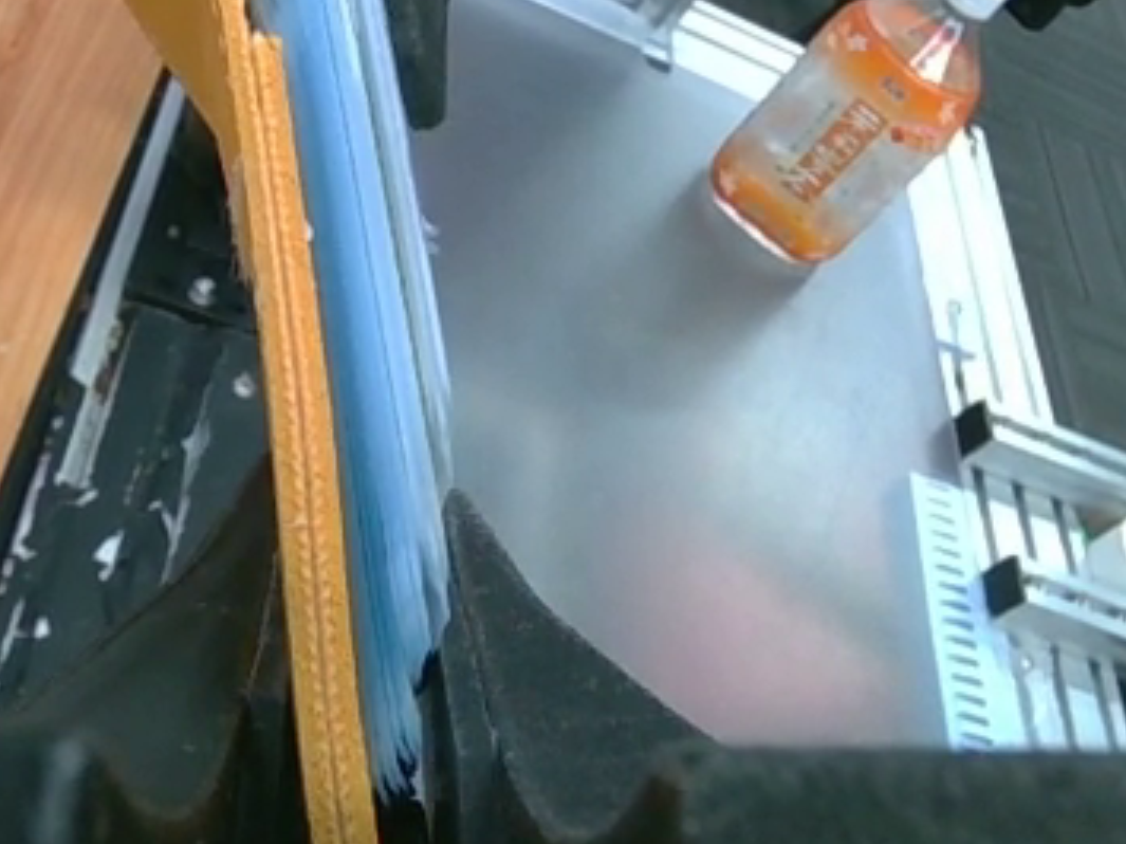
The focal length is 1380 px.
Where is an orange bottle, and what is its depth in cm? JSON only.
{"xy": [867, 106], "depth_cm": 75.7}
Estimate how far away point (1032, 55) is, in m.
3.106
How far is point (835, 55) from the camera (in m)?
0.769
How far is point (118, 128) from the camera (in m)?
0.695
